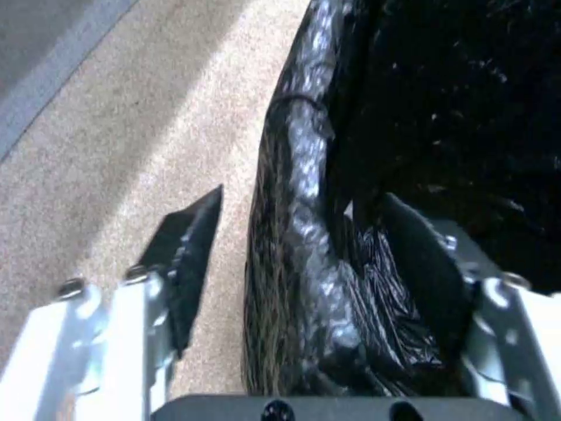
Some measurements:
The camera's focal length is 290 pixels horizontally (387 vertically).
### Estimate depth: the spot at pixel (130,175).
around 357 millimetres

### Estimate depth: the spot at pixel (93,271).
around 322 millimetres

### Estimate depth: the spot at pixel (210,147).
around 381 millimetres

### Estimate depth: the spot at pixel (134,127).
around 375 millimetres

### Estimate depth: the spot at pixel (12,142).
around 342 millimetres

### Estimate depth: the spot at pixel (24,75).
around 328 millimetres

